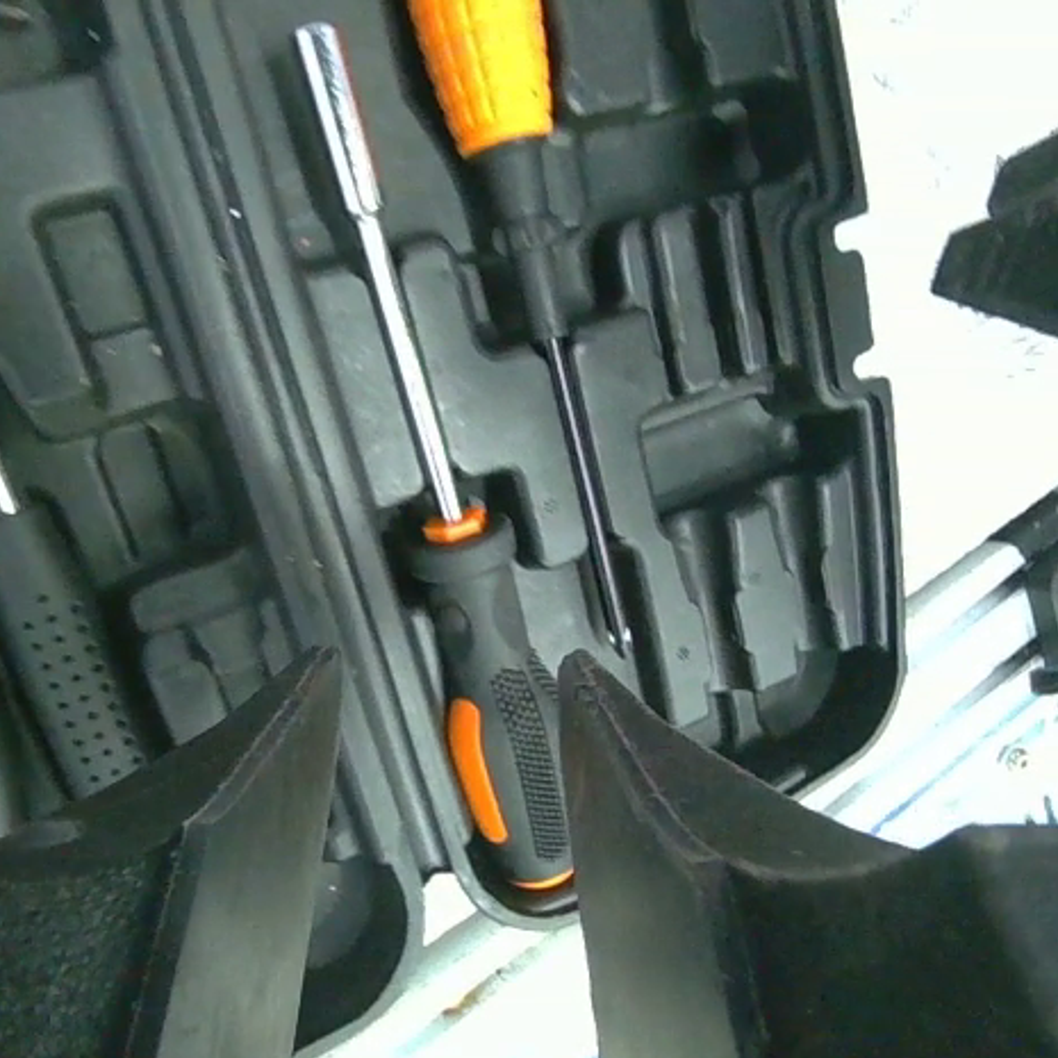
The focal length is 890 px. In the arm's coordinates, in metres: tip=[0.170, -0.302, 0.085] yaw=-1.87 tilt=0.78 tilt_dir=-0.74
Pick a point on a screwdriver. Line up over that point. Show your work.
Screwdriver: at (499, 683)
Where the gripper would land: (365, 608)
Gap right in the picture ≈ 0.030 m
Gap up in the picture ≈ -0.020 m
Picture right, in the arm's axes = (cos(yaw), sin(yaw)) = (cos(-1.87), sin(-1.87)) = (-0.295, -0.956)
Picture up, in the arm's axes = (-sin(yaw), cos(yaw)) = (0.956, -0.295)
Move = gap right * picture right + gap up * picture up = 0.030 * (-0.295, -0.956) + (-0.020) * (0.956, -0.295) = (-0.028, -0.023) m
New position = tip + move = (0.170, -0.302) + (-0.028, -0.023) = (0.142, -0.325) m
Length of the move = sqrt((-0.028)^2 + (-0.023)^2) = 0.036 m
Lined up before moving (within 0.02 m)? 0.036 >= 0.02, so no
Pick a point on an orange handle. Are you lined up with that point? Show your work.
Orange handle: at (485, 46)
Where the gripper would land: (365, 608)
Gap right in the picture ≈ 0.025 m
Gap up in the picture ≈ 0.113 m
Picture right, in the arm's axes = (cos(yaw), sin(yaw)) = (cos(-1.87), sin(-1.87)) = (-0.295, -0.956)
Picture up, in the arm's axes = (-sin(yaw), cos(yaw)) = (0.956, -0.295)
Move = gap right * picture right + gap up * picture up = 0.025 * (-0.295, -0.956) + 0.113 * (0.956, -0.295) = (0.101, -0.057) m
New position = tip + move = (0.170, -0.302) + (0.101, -0.057) = (0.271, -0.359) m
Length of the move = sqrt(0.101^2 + (-0.057)^2) = 0.116 m
Lined up (within 0.02 m)? 0.116 >= 0.02, so no
